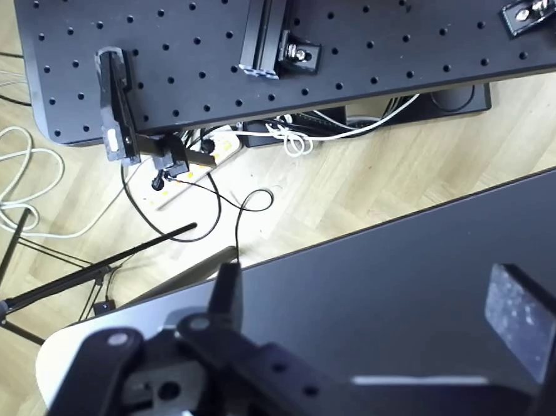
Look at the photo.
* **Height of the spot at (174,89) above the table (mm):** 45
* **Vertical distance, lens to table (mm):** 437
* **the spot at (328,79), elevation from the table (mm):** 32
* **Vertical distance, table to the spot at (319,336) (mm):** 0
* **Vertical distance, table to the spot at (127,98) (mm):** 48
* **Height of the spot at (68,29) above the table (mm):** 46
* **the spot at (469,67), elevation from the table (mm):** 27
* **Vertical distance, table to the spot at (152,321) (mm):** 0
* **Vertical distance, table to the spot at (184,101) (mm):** 44
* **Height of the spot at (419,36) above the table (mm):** 28
